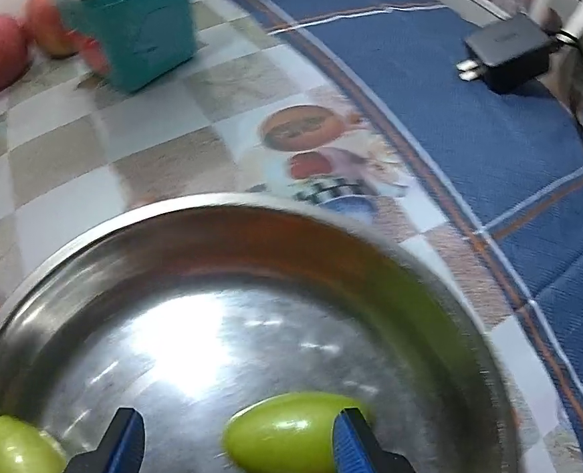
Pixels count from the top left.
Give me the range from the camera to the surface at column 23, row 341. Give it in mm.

149

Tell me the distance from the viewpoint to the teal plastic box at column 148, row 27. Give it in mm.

236

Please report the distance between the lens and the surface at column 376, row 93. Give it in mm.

272

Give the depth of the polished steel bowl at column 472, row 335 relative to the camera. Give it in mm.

150

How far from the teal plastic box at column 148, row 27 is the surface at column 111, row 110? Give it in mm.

64

